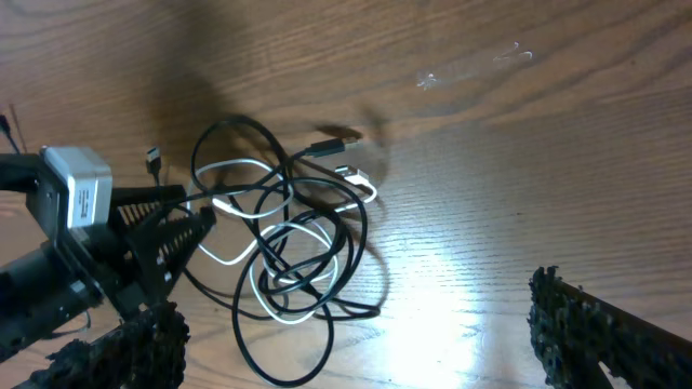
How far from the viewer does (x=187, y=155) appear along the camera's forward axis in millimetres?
380

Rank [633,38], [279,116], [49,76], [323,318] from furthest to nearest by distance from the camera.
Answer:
[49,76] > [323,318] > [279,116] > [633,38]

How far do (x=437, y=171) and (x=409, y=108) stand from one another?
57 mm

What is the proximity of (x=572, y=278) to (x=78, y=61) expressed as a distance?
21.69 inches

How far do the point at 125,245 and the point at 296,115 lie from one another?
0.17m

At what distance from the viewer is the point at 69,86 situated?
41.8cm

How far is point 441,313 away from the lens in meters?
0.32

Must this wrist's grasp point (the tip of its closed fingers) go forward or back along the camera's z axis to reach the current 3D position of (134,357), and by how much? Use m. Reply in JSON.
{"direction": "back", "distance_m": 0.020}

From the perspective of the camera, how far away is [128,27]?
0.37 metres

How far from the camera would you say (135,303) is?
0.26 m

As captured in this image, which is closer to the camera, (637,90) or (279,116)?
(637,90)

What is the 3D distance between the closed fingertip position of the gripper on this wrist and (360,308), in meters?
0.27

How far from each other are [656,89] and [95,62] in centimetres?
52.1

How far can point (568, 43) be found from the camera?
0.24 meters

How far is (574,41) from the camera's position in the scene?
238 millimetres

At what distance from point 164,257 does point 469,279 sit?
0.847ft

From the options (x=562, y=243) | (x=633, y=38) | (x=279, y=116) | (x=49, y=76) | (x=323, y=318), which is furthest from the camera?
(x=49, y=76)

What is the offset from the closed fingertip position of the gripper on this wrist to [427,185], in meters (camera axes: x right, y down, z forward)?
(0.072, -0.041, 0.202)

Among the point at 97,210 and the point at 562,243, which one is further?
the point at 562,243

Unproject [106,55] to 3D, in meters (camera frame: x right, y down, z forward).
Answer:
(-0.262, -0.153, 0.386)

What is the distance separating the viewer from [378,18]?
27.9 cm

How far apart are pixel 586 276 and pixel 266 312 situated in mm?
310

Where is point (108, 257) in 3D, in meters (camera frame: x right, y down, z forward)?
(-0.168, 0.046, 0.249)

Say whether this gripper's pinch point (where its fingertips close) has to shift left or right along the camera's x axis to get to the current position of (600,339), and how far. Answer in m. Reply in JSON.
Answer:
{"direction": "right", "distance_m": 0.051}

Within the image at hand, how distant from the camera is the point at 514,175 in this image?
0.27 metres

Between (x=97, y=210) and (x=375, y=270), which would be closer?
(x=97, y=210)

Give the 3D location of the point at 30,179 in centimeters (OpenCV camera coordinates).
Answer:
(-19.8, -0.8, 22.1)
